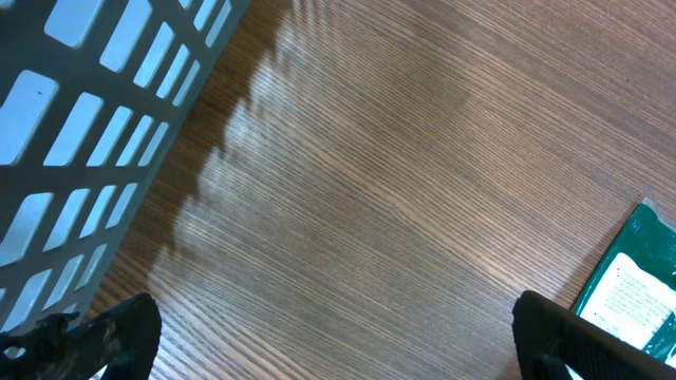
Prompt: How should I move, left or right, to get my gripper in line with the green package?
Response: right

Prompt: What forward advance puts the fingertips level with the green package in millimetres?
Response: 108 millimetres

